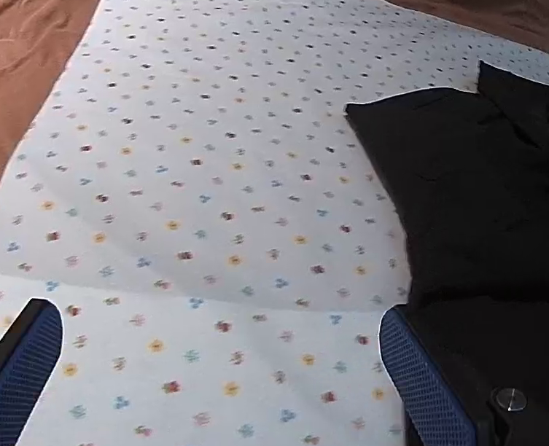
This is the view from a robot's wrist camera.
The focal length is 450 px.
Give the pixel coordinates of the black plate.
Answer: black plate not visible
